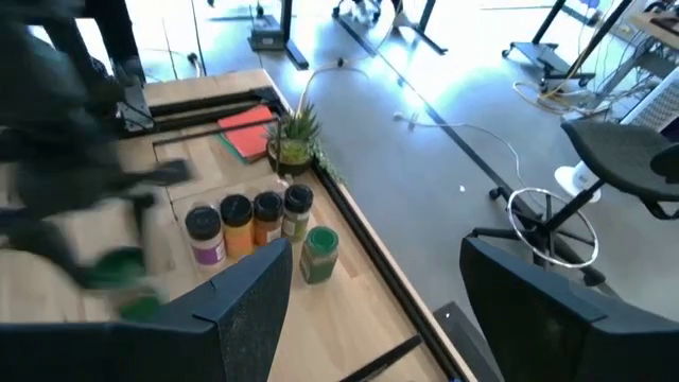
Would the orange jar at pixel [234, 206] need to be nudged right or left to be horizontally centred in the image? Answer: right
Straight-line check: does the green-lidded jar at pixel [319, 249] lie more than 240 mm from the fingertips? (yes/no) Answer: yes
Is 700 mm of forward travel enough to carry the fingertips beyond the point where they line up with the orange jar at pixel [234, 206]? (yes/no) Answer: yes
